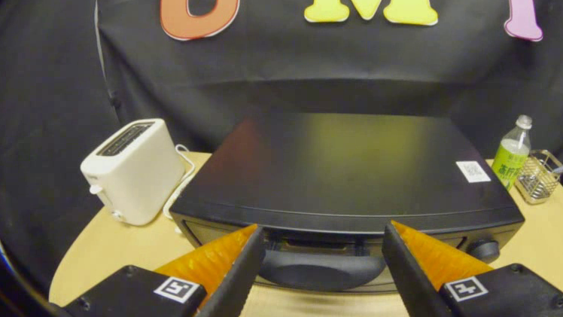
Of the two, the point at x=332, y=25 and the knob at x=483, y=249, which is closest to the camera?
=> knob at x=483, y=249
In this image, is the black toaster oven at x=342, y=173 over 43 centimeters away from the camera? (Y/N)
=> N
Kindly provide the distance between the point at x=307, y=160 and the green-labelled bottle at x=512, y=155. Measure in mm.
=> 338
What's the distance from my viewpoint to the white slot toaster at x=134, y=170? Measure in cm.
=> 39.2
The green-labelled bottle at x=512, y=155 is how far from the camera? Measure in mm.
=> 266
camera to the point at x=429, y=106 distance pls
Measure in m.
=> 0.551
